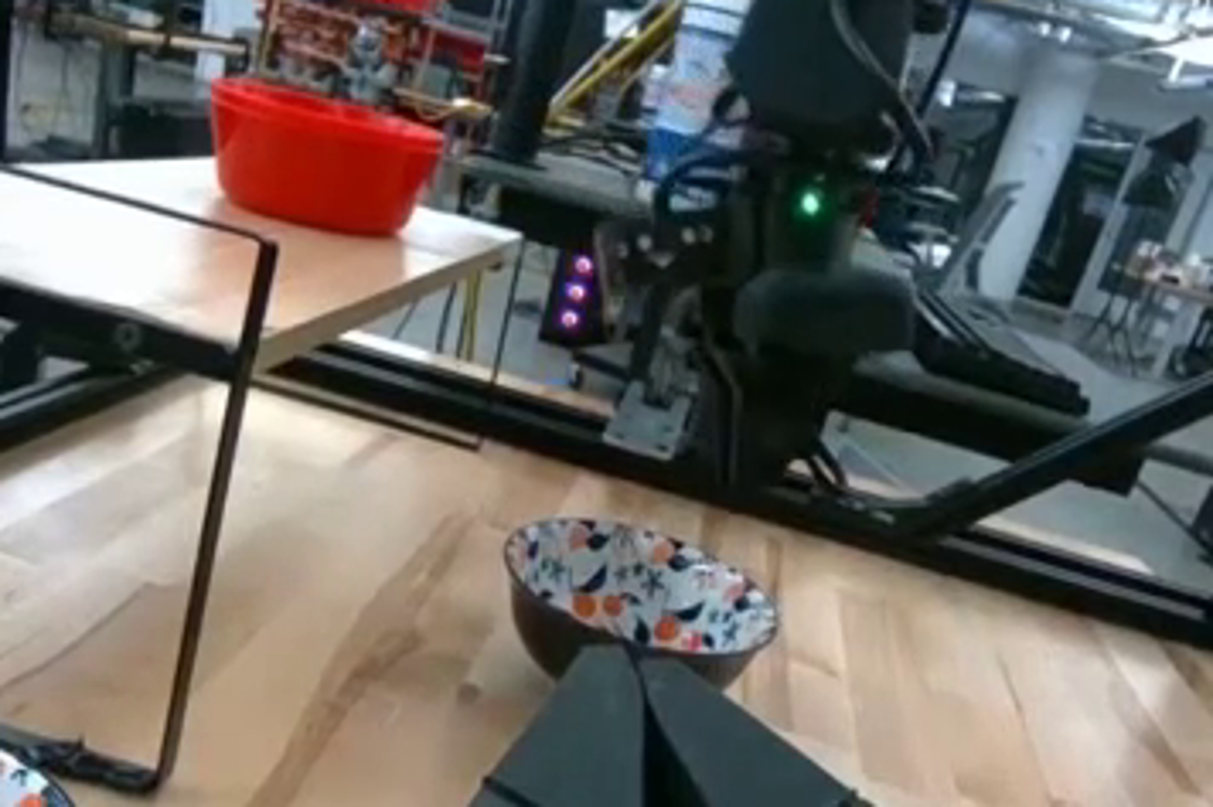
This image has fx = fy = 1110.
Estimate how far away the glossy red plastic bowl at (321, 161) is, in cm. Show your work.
True size: about 13.1 cm
Edge pixels: (217, 137), (419, 187)
Apparent size = sqrt((419 - 217)^2 + (187 - 137)^2) = 208 px
Depth = focal length * true size / apparent size = 1110 * 13.1 / 208 = 69.9 cm
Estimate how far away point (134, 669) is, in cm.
52.0
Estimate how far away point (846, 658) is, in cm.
74.6
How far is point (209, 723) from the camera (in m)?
0.497
